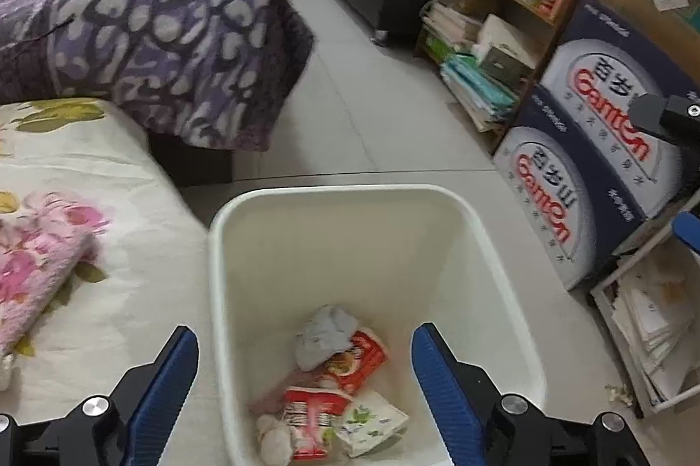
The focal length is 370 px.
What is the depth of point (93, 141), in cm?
31.3
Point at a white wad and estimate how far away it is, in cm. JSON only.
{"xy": [274, 442], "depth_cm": 35.7}
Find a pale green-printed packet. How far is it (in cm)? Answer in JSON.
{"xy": [373, 421], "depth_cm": 39.4}
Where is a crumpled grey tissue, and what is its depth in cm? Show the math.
Location: (326, 338)
Edge pixels: (293, 352), (354, 316)
Span in pixels = √((354 - 293)² + (352 - 316)²) = 71 px
Real span ≈ 8.7 cm
Distance = focal length · real span / span in pixels = 370 · 8.7 / 71 = 45.3 cm
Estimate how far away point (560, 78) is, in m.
0.544
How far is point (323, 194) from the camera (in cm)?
29.0
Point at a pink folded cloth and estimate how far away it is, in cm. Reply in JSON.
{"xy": [45, 282], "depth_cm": 20.1}
